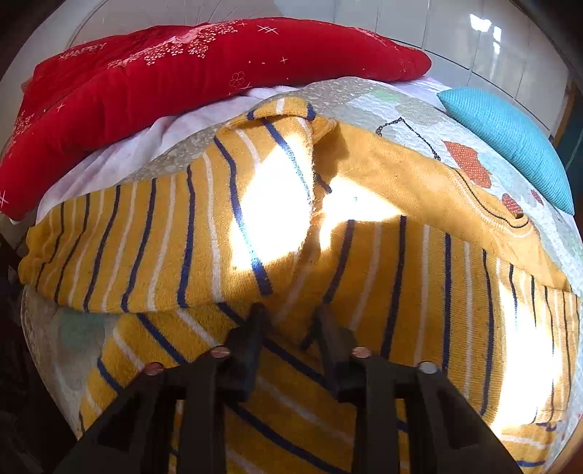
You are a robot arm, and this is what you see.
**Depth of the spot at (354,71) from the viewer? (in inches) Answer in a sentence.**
The camera is separated from the spot at (354,71) by 16.2 inches.

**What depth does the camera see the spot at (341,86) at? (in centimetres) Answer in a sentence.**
The range from the camera to the spot at (341,86) is 36.5 centimetres.

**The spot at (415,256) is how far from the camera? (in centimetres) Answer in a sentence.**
The distance from the camera to the spot at (415,256) is 13.8 centimetres.

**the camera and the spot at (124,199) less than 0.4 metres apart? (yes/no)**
yes

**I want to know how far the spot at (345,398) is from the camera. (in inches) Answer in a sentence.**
The spot at (345,398) lies at roughly 2.6 inches from the camera.

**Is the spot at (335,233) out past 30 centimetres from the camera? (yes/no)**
no

